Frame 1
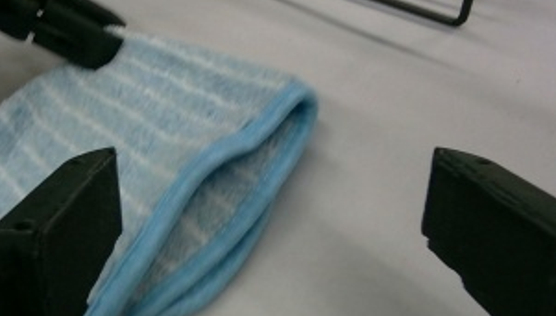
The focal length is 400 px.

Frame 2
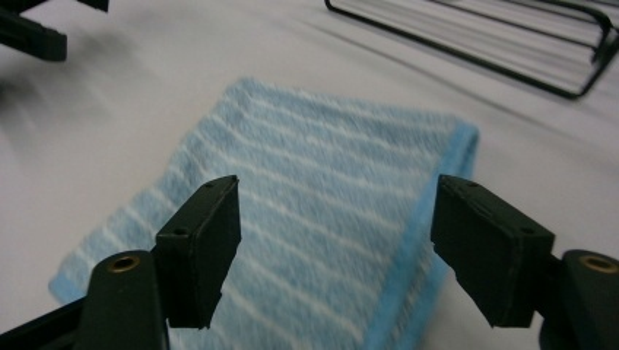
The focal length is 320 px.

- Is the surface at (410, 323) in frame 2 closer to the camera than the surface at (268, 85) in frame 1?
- yes
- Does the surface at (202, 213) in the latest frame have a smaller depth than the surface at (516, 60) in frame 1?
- yes
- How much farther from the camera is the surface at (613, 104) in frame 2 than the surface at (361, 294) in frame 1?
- 31 millimetres
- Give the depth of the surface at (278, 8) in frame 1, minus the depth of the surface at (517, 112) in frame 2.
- 57 millimetres
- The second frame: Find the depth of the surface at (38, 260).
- 179 millimetres
